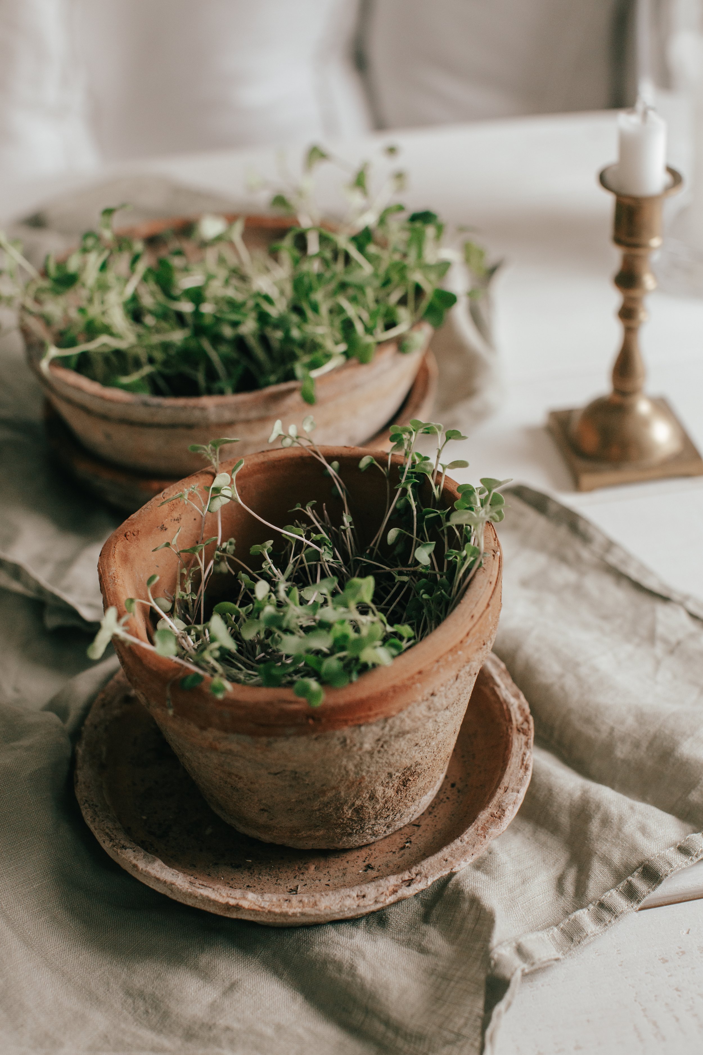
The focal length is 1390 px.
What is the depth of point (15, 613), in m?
0.664
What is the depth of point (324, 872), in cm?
53.4
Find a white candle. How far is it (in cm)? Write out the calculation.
Position in the image: (641, 152)
Opposite edges: (640, 102), (641, 196)
Apparent size = √((641 - 640)² + (196 - 102)²) = 94 px
Physical size ≈ 4.4 cm
Distance from the camera = focal length × physical size / apparent size = 1390 × 4.4 / 94 = 65.1 cm
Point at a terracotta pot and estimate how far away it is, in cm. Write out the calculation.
Position in the image: (222, 416)
Opposite edges: (58, 413), (412, 381)
Apparent size = √((412 - 58)² + (413 - 381)²) = 355 px
Physical size ≈ 17.0 cm
Distance from the camera = focal length × physical size / apparent size = 1390 × 17.0 / 355 = 66.6 cm
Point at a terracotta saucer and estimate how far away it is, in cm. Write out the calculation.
Position in the image: (275, 873)
Opposite edges: (88, 826), (518, 804)
Apparent size = √((518 - 88)² + (826 - 804)²) = 431 px
Physical size ≈ 16.8 cm
Distance from the camera = focal length × physical size / apparent size = 1390 × 16.8 / 431 = 54.2 cm
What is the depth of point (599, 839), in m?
0.551
